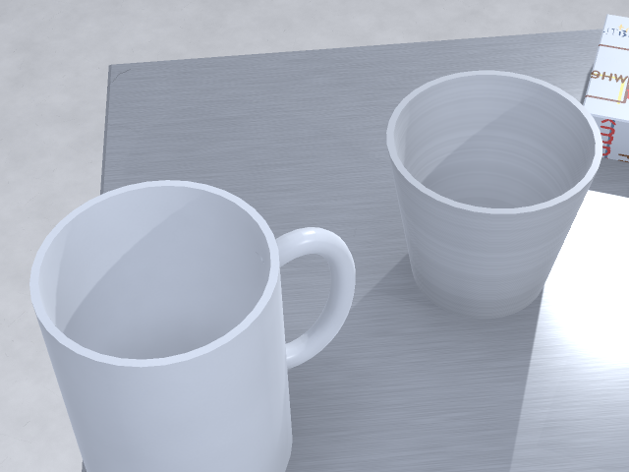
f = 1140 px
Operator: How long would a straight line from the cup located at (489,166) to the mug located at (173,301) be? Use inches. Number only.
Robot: 6.5
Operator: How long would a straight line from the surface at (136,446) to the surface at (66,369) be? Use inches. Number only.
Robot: 1.5
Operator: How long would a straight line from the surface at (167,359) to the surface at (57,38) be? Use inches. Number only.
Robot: 69.0
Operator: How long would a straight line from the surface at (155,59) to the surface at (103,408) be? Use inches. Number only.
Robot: 64.7
